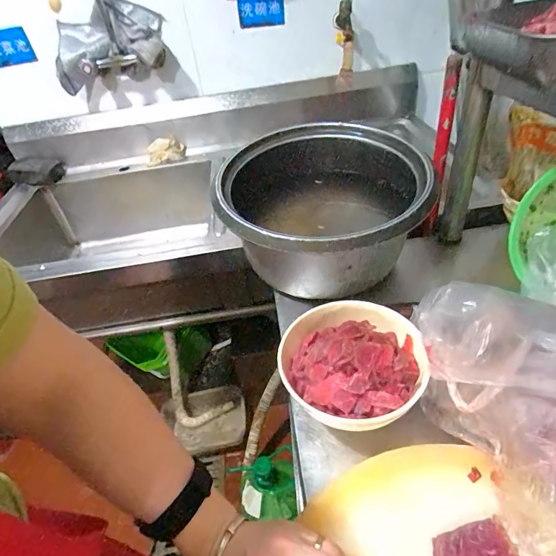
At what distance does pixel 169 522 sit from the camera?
312 mm

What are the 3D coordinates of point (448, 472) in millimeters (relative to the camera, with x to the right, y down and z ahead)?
(164, 187, 359)

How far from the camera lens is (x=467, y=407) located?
34.5cm

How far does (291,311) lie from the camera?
0.61m

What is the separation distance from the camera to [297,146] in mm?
711

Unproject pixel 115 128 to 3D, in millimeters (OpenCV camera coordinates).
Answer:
(-459, -422, 1080)

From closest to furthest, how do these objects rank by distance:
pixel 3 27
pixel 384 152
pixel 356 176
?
pixel 384 152 → pixel 356 176 → pixel 3 27

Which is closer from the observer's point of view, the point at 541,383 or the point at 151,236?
the point at 541,383

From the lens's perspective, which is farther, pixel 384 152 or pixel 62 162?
pixel 62 162

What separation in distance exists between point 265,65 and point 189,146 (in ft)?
1.03

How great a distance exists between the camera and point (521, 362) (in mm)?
332

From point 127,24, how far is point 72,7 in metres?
0.12

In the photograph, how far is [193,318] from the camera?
91.8 centimetres

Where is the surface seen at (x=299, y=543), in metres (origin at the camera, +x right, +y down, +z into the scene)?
(0.017, 0.209, 0.292)

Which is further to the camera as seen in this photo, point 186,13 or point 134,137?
point 134,137

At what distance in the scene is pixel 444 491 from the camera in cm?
34.7

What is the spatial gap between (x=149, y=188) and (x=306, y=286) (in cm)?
77.0

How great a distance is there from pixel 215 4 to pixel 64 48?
389 millimetres

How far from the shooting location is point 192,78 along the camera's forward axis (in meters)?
1.05

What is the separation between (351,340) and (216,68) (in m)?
1.01

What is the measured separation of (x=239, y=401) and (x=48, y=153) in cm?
98.3

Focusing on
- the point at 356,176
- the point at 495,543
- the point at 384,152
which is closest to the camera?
the point at 495,543

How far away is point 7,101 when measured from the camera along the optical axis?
1029 mm
